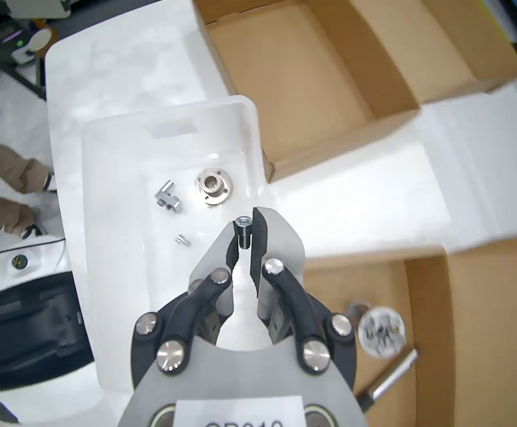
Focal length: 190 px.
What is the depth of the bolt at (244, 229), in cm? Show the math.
Actual span ≈ 2.0 cm
Opposite edges: (241, 216), (248, 247)
Apparent span = √((248 − 241)² + (247 − 216)²) = 32 px
Distance = focal length × actual span ÷ apparent span = 190 × 2.0 ÷ 32 = 11.9 cm
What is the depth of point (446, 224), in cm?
28.8
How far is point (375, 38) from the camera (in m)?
0.246
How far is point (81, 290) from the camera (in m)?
0.278
